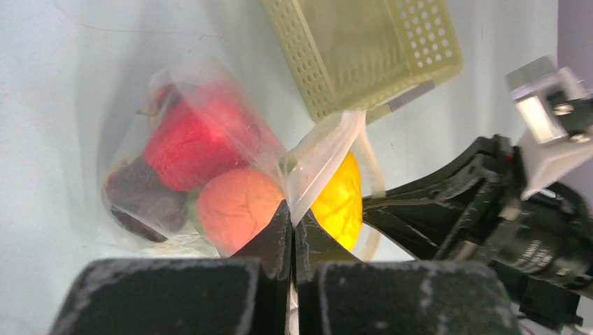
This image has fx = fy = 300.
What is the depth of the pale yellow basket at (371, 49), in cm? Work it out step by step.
Actual size ≈ 23.6 cm
Opposite edges: (287, 61), (462, 61)
Size in pixels = 462 − 287 = 175 px
Depth = focal length × actual size / size in pixels = 300 × 23.6 / 175 = 40.5 cm
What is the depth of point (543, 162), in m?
0.169
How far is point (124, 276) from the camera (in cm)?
3.3
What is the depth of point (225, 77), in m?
0.351
